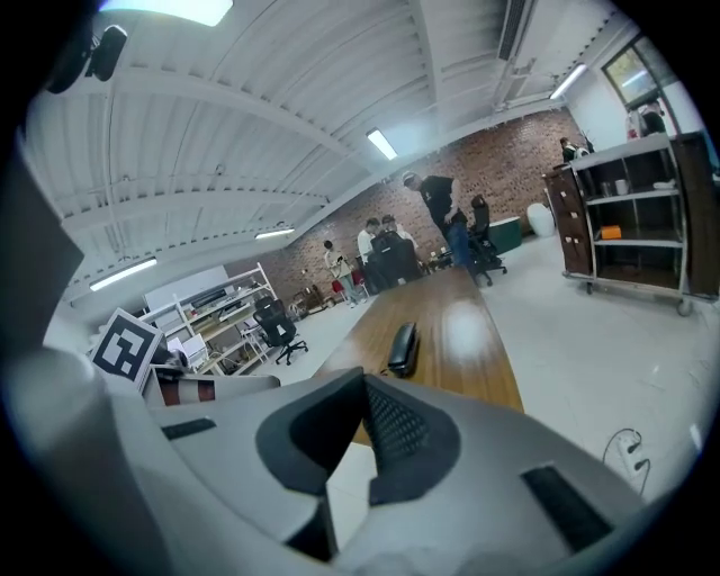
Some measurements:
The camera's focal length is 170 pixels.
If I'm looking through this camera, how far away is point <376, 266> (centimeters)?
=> 175.0 centimeters.
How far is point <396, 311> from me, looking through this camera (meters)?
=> 0.764 meters.
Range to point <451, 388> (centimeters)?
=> 27.7 centimeters.
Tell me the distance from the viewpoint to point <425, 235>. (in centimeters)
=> 338.4 centimeters.
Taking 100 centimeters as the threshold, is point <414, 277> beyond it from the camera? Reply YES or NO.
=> YES.
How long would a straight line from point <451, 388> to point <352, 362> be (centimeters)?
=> 32.9 centimeters.
